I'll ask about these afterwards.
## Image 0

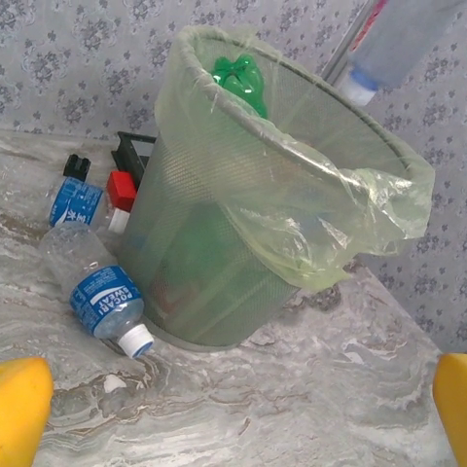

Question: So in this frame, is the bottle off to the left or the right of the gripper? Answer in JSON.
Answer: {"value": "left"}

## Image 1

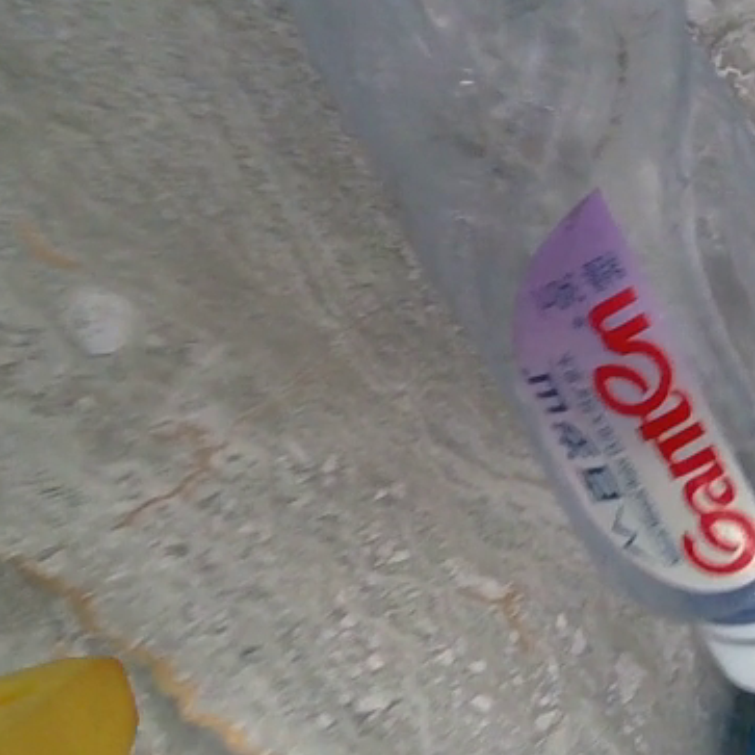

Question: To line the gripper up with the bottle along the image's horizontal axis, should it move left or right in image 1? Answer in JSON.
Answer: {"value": "right"}

